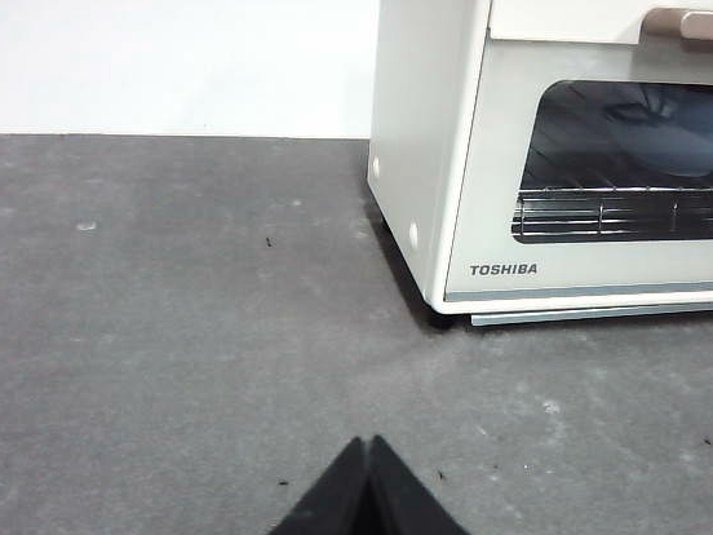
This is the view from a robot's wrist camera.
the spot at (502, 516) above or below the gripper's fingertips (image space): below
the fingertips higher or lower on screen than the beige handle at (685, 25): lower
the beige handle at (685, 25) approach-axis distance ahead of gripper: 175 mm
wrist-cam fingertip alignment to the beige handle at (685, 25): 135 mm right, 98 mm up
